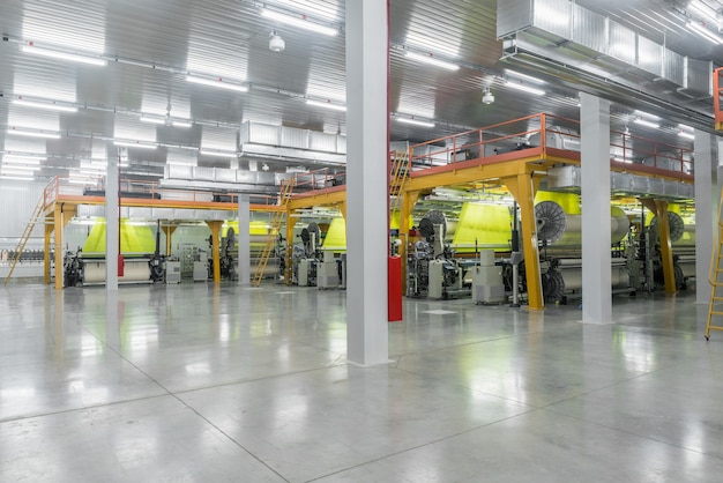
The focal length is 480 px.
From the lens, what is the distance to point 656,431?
3.47m

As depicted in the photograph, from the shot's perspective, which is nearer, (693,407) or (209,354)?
(693,407)

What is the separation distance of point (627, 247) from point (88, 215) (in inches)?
788

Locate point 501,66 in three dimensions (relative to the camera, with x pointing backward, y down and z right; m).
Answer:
(-12.23, -4.45, 3.57)

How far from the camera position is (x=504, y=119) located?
666 inches

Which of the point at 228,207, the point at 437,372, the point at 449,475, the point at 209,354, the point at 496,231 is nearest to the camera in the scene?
the point at 449,475

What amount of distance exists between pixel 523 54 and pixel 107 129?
15.0m

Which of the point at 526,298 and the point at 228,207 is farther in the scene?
the point at 228,207

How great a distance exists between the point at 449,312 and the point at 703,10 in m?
7.79

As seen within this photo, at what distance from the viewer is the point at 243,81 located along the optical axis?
12914 millimetres

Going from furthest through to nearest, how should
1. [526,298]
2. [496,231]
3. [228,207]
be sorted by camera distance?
1. [228,207]
2. [496,231]
3. [526,298]

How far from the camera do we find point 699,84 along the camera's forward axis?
8852 millimetres

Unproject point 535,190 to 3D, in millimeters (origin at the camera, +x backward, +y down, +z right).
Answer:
(-11398, -1218, 4118)

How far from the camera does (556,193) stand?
13352 millimetres

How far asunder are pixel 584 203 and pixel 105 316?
1037cm

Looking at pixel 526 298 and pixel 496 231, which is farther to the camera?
pixel 496 231

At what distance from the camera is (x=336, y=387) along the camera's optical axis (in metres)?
4.73

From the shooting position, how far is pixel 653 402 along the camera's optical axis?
417cm

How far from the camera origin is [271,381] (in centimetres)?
496

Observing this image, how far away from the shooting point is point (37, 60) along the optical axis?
11250 millimetres

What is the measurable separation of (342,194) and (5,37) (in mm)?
10203

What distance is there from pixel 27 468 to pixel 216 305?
9895 mm

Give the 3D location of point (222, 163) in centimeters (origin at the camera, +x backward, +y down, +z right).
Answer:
(-2327, -377, -673)
